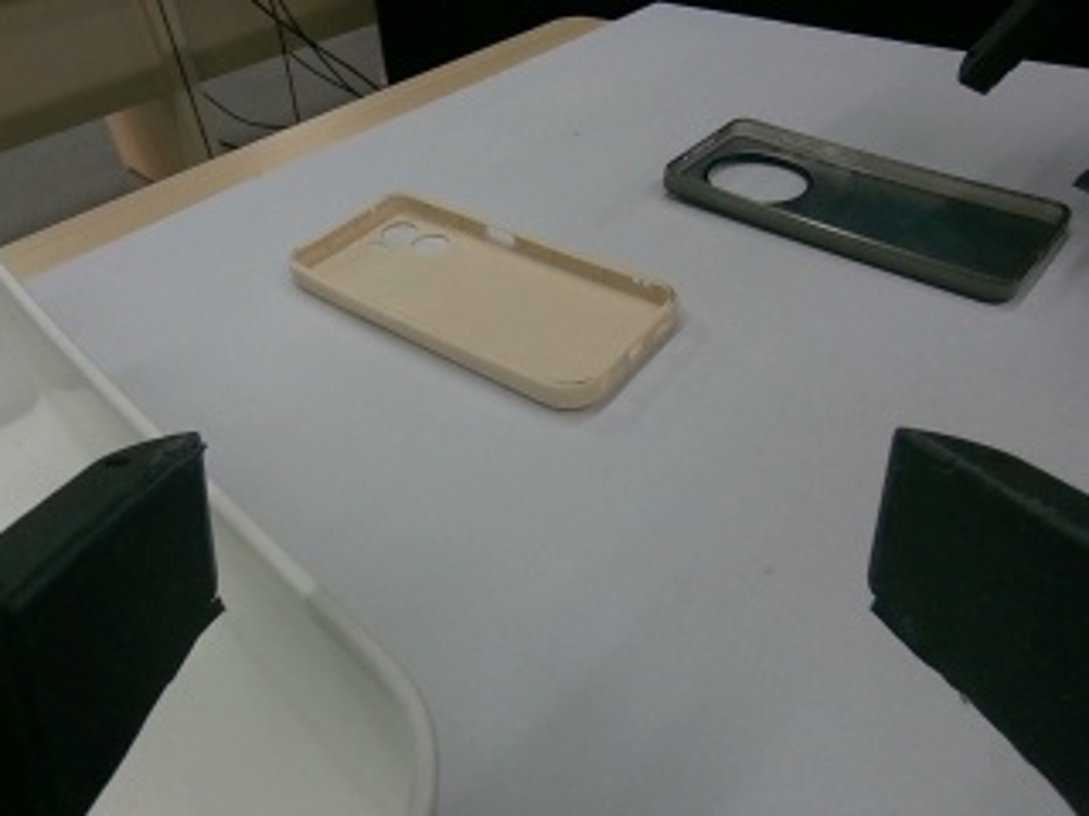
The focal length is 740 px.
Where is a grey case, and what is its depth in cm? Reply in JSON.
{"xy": [866, 205], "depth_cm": 35.6}
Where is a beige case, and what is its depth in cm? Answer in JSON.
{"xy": [495, 297], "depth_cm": 32.5}
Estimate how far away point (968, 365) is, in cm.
27.5
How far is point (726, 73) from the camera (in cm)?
49.8
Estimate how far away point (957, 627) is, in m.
0.080
